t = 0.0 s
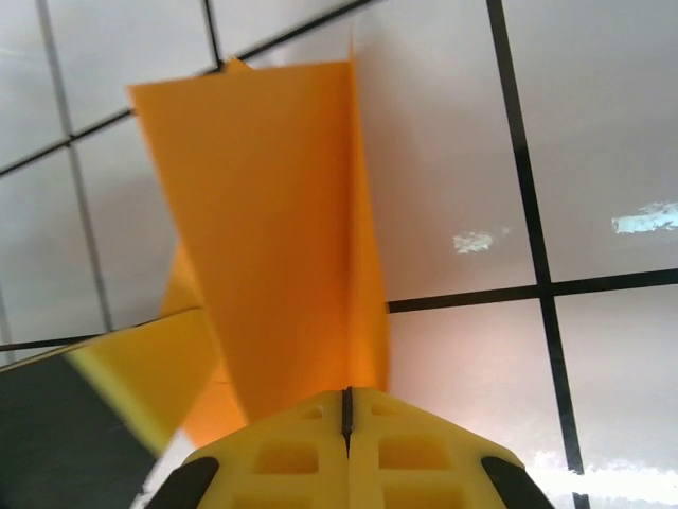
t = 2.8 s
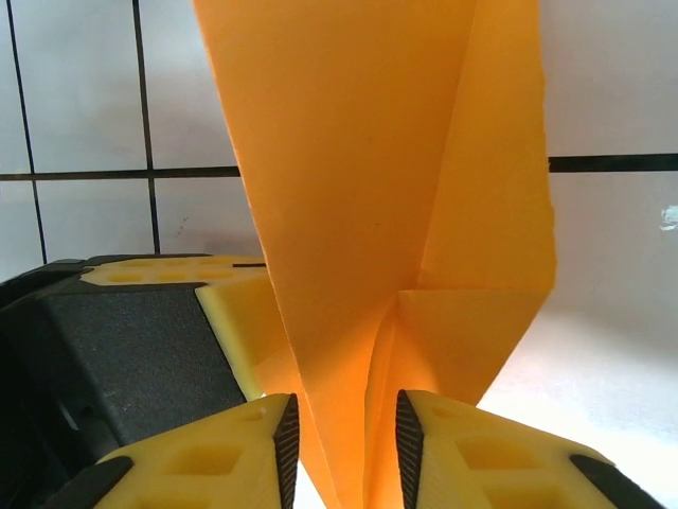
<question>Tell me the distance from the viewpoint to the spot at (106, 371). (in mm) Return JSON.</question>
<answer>{"estimate_mm": 101}</answer>
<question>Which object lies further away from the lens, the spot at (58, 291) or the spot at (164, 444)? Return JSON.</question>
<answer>{"estimate": "spot at (58, 291)"}</answer>
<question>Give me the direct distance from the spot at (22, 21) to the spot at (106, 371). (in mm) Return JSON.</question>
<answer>{"estimate_mm": 211}</answer>
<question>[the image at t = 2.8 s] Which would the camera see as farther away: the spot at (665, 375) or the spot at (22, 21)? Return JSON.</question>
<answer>{"estimate": "spot at (22, 21)"}</answer>
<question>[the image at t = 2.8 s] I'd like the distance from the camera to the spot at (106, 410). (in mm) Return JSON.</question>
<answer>{"estimate_mm": 103}</answer>
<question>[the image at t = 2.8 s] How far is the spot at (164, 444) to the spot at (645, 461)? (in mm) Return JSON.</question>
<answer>{"estimate_mm": 118}</answer>
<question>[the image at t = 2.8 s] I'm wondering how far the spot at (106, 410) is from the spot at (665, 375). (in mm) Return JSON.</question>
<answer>{"estimate_mm": 139}</answer>
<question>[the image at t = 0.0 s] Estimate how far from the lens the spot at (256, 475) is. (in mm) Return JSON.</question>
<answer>{"estimate_mm": 60}</answer>
